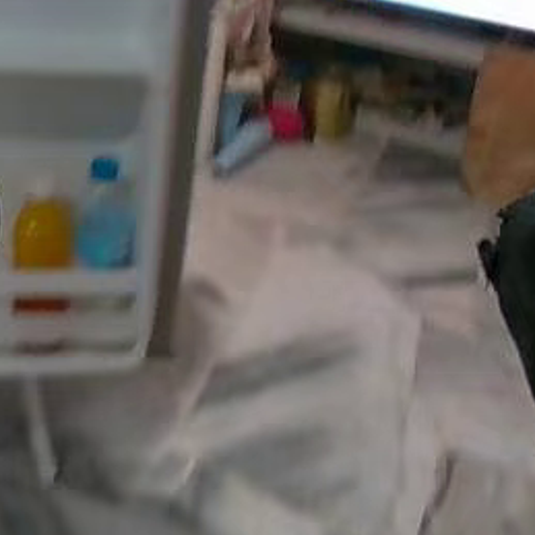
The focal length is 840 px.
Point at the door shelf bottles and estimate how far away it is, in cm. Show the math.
Pixel: (42, 234)
Endpoints: (43, 197), (43, 269)
Size in pixels = 269 − 197 = 72 px
Physical size ≈ 7.4 cm
Depth = focal length × physical size / size in pixels = 840 × 7.4 / 72 = 86.3 cm
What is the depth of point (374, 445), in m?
1.218
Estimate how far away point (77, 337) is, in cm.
87.6
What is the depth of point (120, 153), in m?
0.849
